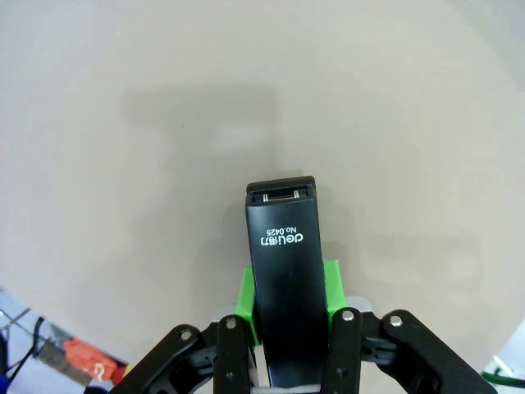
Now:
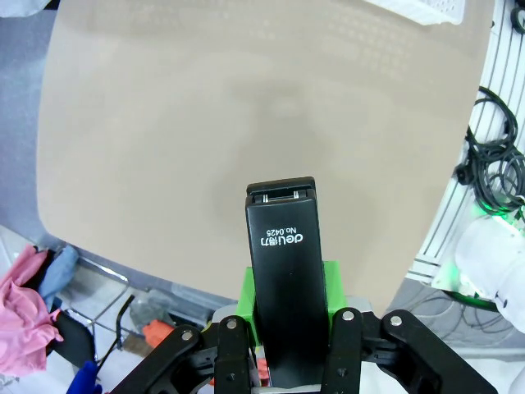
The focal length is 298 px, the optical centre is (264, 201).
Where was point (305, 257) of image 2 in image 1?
on the gripper
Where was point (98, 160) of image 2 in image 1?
[62, 103]
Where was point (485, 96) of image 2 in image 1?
out of view
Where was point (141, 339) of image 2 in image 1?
[60, 353]
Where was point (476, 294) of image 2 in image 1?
[497, 369]
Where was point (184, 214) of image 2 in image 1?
hidden
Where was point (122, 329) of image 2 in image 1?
[40, 338]
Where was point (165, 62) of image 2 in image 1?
out of view
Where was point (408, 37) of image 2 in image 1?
out of view
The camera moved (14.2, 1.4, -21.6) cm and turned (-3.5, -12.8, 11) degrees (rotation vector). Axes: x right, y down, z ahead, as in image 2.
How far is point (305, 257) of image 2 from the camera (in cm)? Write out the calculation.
Match in image 1: it moves with the camera, so can't triangulate
Depth ~ 10.9 cm
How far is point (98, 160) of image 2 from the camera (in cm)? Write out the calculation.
Match in image 1: (62, 103)
Lens distortion: too large to triangulate
Depth ~ 36.9 cm
